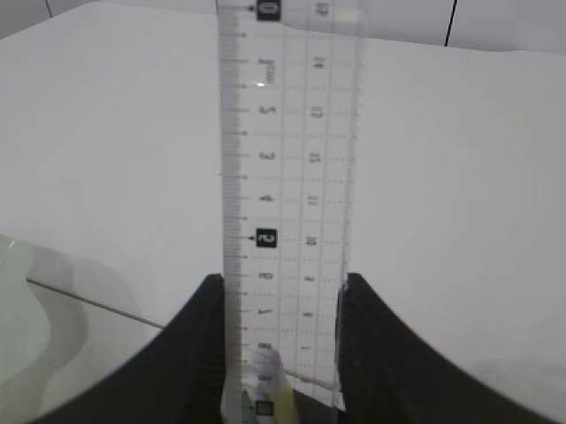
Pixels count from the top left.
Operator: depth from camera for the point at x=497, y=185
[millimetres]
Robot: Roughly 410 mm
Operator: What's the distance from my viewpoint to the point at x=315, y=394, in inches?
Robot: Roughly 4.7 in
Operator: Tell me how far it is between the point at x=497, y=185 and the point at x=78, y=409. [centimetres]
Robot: Roughly 41.8 cm
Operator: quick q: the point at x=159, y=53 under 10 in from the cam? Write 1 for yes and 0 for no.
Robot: 0
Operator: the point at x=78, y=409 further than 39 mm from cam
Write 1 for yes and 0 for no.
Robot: 1
